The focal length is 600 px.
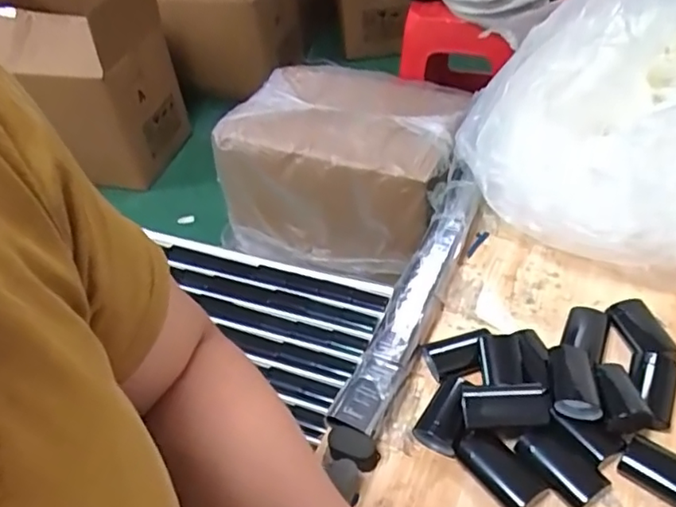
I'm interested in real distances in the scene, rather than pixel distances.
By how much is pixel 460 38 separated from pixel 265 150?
2.001 feet

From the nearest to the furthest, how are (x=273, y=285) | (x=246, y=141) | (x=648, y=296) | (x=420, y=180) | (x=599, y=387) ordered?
(x=599, y=387)
(x=648, y=296)
(x=273, y=285)
(x=420, y=180)
(x=246, y=141)

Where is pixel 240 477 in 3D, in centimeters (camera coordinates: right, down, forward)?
(-4.7, 10.7, 28.5)

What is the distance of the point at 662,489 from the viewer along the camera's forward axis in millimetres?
400

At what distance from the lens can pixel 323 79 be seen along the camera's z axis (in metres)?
1.55

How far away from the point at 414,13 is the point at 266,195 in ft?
2.14

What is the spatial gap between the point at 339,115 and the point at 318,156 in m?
0.14

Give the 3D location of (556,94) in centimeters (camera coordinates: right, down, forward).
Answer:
(23.8, -17.3, 65.0)

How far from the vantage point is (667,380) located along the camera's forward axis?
46.3 centimetres

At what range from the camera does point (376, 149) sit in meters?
1.28

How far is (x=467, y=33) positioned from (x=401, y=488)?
136.6 centimetres

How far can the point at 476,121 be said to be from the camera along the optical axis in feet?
2.12

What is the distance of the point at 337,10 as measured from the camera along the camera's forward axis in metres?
2.71

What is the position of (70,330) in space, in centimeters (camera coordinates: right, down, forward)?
(-9.7, 2.8, 21.5)

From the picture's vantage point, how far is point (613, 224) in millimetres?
496

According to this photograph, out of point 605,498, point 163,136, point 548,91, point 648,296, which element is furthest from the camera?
point 163,136

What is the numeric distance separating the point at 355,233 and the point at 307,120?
0.939 feet

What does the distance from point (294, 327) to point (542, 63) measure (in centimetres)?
49.5

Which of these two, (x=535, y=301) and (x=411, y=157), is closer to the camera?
(x=535, y=301)

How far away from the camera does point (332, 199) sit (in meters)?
1.31

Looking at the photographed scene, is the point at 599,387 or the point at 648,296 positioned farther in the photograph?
the point at 648,296

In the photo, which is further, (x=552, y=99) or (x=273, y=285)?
(x=273, y=285)

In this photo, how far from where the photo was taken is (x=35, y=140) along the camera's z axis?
0.23 meters
